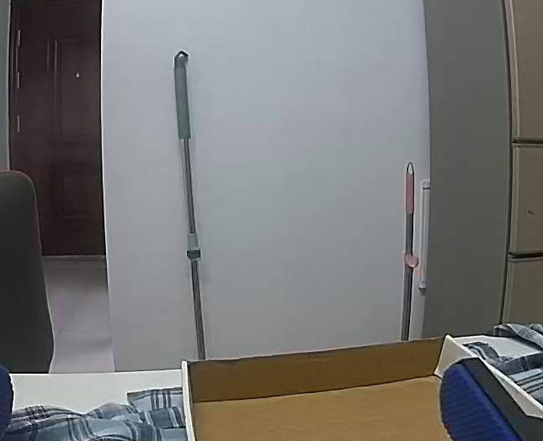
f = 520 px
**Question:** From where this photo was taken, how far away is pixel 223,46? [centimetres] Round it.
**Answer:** 139

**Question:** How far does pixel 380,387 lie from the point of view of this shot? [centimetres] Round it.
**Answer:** 44

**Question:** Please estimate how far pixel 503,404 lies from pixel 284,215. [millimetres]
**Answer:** 1392

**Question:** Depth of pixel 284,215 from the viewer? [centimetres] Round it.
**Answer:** 148

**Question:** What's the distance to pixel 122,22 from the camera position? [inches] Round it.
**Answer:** 53

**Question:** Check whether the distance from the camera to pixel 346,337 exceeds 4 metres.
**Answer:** no

